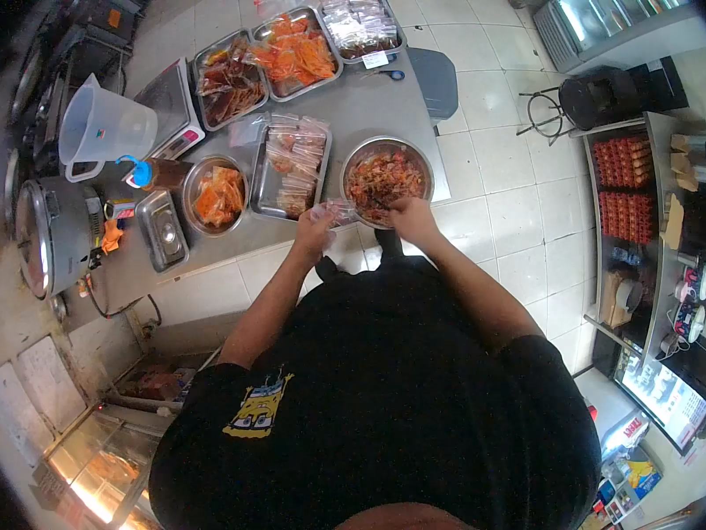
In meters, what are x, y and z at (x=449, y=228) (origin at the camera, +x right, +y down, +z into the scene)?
(0.552, -0.207, 1.480)

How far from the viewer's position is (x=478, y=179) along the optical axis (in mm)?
1410

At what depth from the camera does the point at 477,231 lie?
1479 millimetres

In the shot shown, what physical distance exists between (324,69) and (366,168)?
27.8cm

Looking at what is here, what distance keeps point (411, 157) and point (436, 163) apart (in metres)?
0.071

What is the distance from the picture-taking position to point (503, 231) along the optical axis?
1.460 metres

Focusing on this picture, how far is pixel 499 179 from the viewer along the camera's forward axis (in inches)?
55.07

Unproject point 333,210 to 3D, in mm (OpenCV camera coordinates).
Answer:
(-39, -106, 520)

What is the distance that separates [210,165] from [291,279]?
392 millimetres

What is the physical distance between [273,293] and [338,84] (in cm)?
54.8

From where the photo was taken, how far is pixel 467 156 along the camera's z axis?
138.0 centimetres

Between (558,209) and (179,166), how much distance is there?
2056mm

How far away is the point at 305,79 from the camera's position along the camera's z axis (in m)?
0.590

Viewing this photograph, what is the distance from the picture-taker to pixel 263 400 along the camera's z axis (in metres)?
0.246

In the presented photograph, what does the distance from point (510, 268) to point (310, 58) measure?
158.2 centimetres

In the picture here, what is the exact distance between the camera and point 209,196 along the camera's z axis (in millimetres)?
635

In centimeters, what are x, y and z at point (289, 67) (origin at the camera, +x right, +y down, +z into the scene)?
(-17.3, -51.7, 56.2)

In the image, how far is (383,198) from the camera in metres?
0.656
